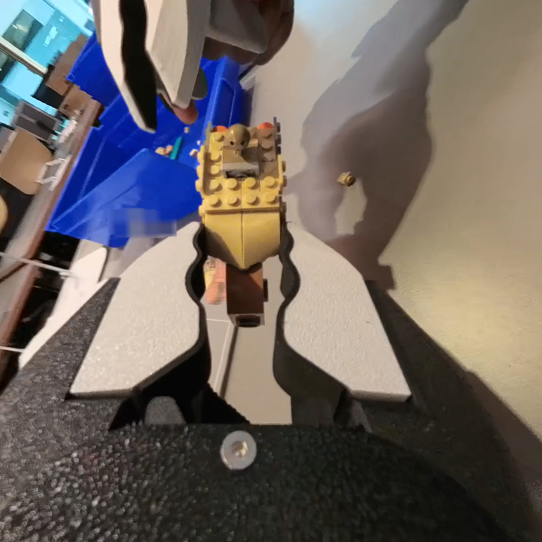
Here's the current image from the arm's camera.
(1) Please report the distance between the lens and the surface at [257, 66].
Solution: 380mm
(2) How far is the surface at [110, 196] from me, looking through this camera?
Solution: 309mm
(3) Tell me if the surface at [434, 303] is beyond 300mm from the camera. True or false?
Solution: False
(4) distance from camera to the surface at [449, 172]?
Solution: 183mm
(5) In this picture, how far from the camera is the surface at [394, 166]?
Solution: 206mm
